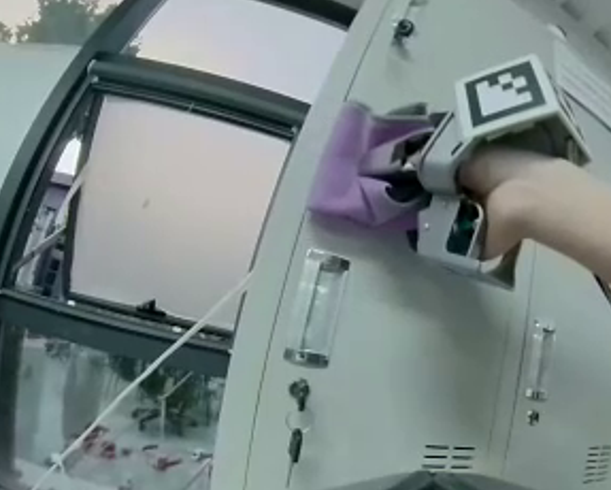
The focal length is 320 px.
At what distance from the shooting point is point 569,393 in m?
0.30

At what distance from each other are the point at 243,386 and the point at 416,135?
0.26 m

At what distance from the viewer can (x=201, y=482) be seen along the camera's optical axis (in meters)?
1.19

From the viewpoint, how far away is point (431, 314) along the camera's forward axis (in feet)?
1.02

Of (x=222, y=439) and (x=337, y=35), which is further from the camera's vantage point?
(x=337, y=35)

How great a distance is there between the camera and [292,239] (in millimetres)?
318

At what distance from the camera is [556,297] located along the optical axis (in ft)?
1.10

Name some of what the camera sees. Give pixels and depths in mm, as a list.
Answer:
- locker [373,352]: 294 mm
- cloth [362,184]: 307 mm

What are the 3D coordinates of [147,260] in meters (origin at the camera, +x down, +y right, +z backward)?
(0.041, -0.575, -1.216)

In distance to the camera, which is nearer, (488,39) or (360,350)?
(360,350)

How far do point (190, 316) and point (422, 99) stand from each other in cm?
107.9

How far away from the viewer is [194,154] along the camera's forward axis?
121.2 cm

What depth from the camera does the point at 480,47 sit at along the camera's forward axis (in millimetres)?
440

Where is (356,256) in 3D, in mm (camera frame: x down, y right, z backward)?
(11, 49, -320)

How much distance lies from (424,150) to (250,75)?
1.18 meters

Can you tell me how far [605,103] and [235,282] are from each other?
1.19 metres

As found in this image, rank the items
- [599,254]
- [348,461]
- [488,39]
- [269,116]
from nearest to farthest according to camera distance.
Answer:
1. [599,254]
2. [348,461]
3. [488,39]
4. [269,116]

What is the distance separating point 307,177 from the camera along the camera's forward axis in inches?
13.29
